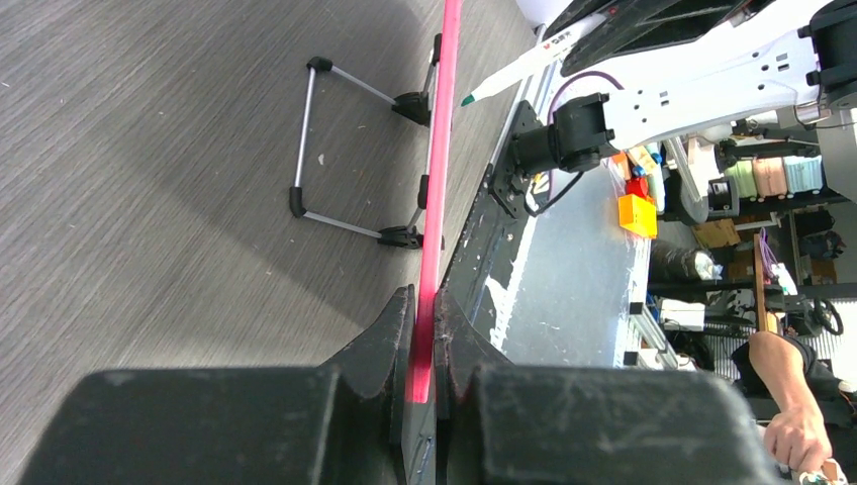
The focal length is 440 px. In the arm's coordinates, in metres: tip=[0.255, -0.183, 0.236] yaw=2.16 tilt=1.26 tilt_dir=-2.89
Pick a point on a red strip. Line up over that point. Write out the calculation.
Red strip: pixel (430, 268)
Where the gripper would land: (196, 326)
Gap right in the image ≈ -0.009 m (as if seen from straight overhead; perspective puts the point's pixel right of the landing spot)
Gap up in the image ≈ 0.006 m
Image right, in the arm's axes = (cos(yaw), sin(yaw)) = (cos(2.16), sin(2.16)) = (-0.556, 0.831)
Image up, in the arm's axes = (-sin(yaw), cos(yaw)) = (-0.831, -0.556)
Move = gap right · image right + gap up · image up = -0.009 · (-0.556, 0.831) + 0.006 · (-0.831, -0.556) = (0.000, -0.011) m
Goal = tip + move = (0.255, -0.183) + (0.000, -0.011) = (0.255, -0.194) m
Length of the move = √(0.000² + (-0.011)²) = 0.011 m
Lined up before the move (within 0.02 m)? 0.011 < 0.02, so yes
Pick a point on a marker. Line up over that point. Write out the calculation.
Marker: pixel (558, 45)
Where the gripper would land: (196, 326)
Gap right in the image ≈ 0.062 m
Gap up in the image ≈ 0.120 m
Image right, in the arm's axes = (cos(yaw), sin(yaw)) = (cos(2.16), sin(2.16)) = (-0.556, 0.831)
Image up, in the arm's axes = (-sin(yaw), cos(yaw)) = (-0.831, -0.556)
Move = gap right · image right + gap up · image up = 0.062 · (-0.556, 0.831) + 0.120 · (-0.831, -0.556) = (-0.134, -0.015) m
Goal = tip + move = (0.255, -0.183) + (-0.134, -0.015) = (0.121, -0.198) m
Length of the move = √((-0.134)² + (-0.015)²) = 0.135 m
Lined up before the move (within 0.02 m)? 0.135 ≥ 0.02, so no
